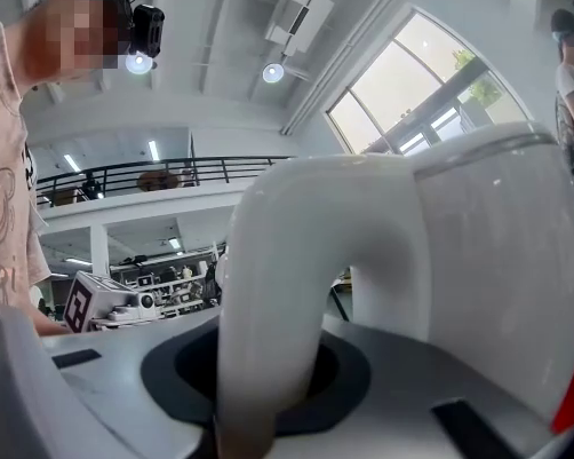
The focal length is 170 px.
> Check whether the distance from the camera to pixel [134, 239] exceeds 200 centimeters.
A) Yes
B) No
A)
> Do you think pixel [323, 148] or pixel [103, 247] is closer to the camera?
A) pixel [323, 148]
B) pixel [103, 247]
B)
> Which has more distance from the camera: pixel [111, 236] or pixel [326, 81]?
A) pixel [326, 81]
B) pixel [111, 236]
A)
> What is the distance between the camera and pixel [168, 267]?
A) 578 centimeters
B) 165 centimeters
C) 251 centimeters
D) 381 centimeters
C)
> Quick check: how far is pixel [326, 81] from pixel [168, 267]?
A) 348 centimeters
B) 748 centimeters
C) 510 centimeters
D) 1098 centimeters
C)
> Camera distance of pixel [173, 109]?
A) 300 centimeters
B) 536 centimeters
A)
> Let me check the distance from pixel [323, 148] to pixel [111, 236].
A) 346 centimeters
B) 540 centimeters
B)
